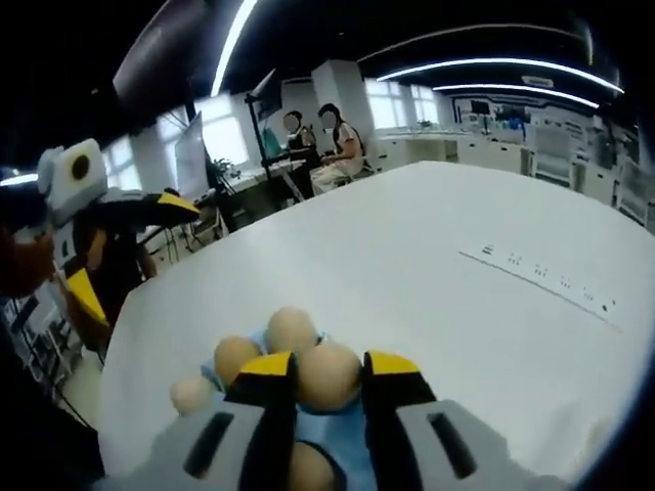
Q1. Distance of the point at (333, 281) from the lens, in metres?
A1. ~0.260 metres.

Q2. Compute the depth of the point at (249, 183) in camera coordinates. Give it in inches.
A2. ~71.3 inches.

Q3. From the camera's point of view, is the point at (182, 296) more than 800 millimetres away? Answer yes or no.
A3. No.

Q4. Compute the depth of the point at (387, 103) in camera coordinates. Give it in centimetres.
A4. ~431.6 centimetres.

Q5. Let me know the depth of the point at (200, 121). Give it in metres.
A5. ~0.440 metres.

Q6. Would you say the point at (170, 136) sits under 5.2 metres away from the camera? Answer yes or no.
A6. Yes.

